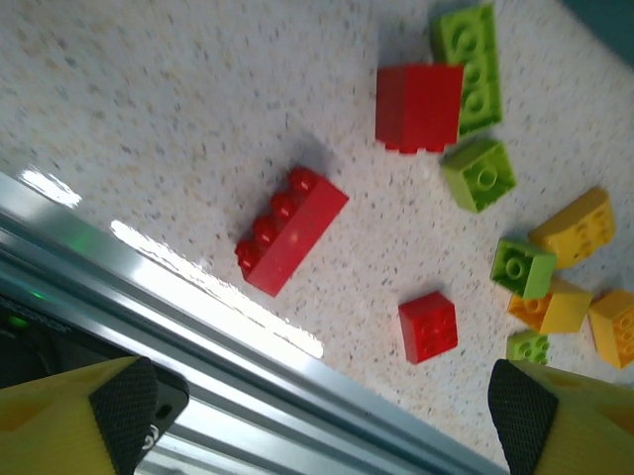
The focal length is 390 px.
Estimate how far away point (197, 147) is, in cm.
19.2
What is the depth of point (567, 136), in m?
0.256
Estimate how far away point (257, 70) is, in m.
0.188
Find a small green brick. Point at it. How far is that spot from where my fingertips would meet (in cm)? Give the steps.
Where the fingertips would meet: at (322, 378), depth ≈ 9.3 cm
Small green brick: at (527, 345), depth ≈ 29.7 cm
Forward = object depth − fingertip depth = 29.7 − 9.3 = 20.4 cm
Right of the fingertips ≈ 16.2 cm
Down from the fingertips ≈ 5.0 cm
Total distance = √(forward² + right² + down²) = √(20.4² + 16.2² + 5.0²) = 26.5 cm
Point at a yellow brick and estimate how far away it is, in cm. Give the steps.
Position in the image: (584, 227)
Edge pixels: (563, 209), (593, 251)
Apparent span = √((593 − 563)² + (251 − 209)²) = 52 px
Real span ≈ 3.5 cm
Distance = focal length × real span ÷ apparent span = 390 × 3.5 ÷ 52 = 26.2 cm
